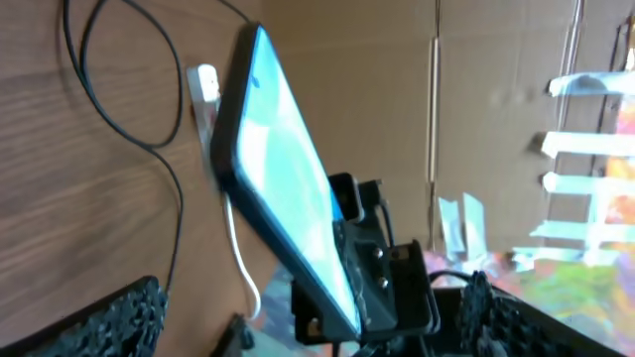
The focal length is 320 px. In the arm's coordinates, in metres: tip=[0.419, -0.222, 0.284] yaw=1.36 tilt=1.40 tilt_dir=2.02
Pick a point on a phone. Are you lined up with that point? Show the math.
Phone: at (283, 183)
Spot straight below the gripper: left of the image
Offset right in the image ≈ -0.002 m
Offset up in the image ≈ 0.032 m
Image right, in the arm's axes = (cos(yaw), sin(yaw)) = (cos(1.36), sin(1.36)) = (0.209, 0.978)
Image up, in the arm's axes = (-sin(yaw), cos(yaw)) = (-0.978, 0.209)
Move = offset right × image right + offset up × image up = -0.002 × (0.209, 0.978) + 0.032 × (-0.978, 0.209) = (-0.032, 0.005) m
New position = tip + move = (0.419, -0.222) + (-0.032, 0.005) = (0.387, -0.217) m
Distance to move = √((-0.032)² + 0.005²) = 0.032 m
Lined up (within 0.02 m)? 0.032 ≥ 0.02, so no
